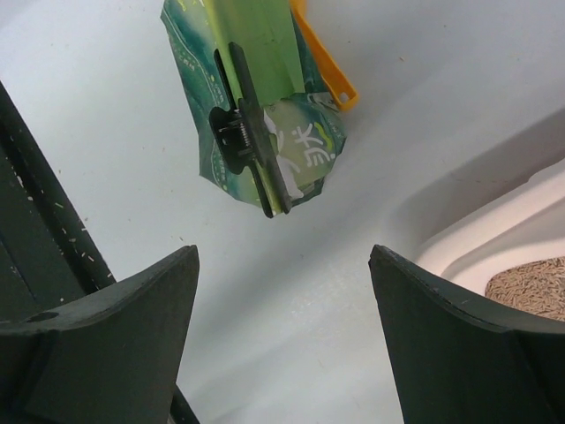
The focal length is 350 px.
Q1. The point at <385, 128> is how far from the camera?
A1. about 37.7 centimeters

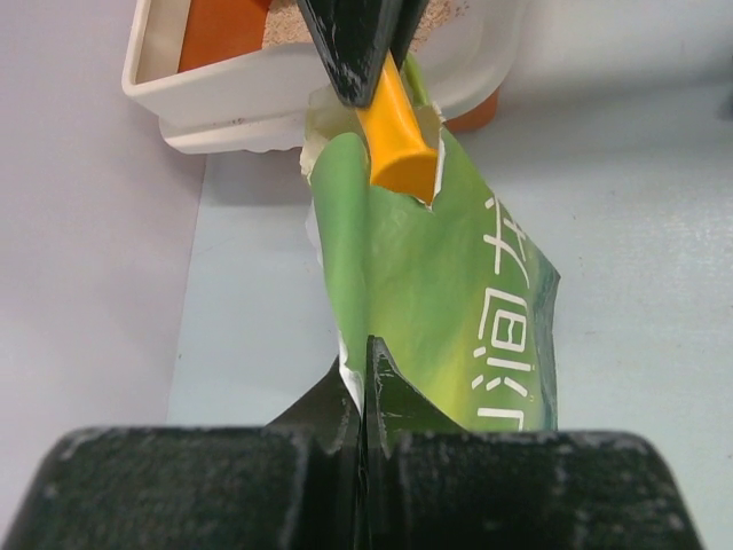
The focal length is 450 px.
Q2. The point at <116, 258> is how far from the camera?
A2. about 50.5 centimeters

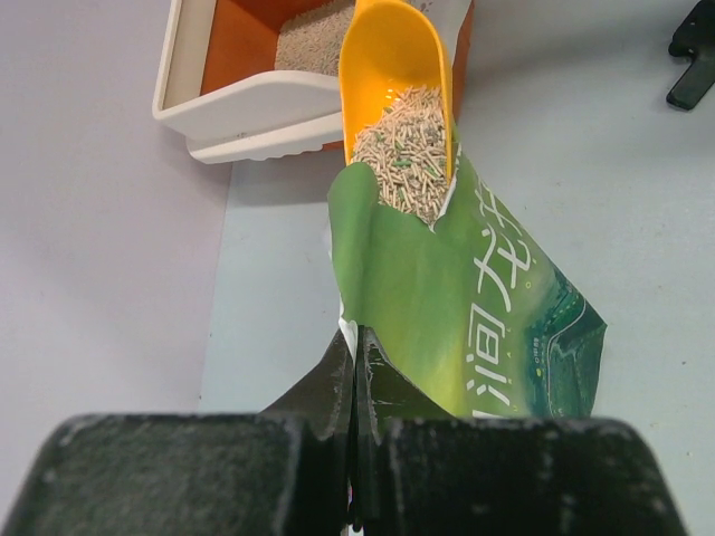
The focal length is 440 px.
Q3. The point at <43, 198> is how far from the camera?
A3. about 48.7 centimeters

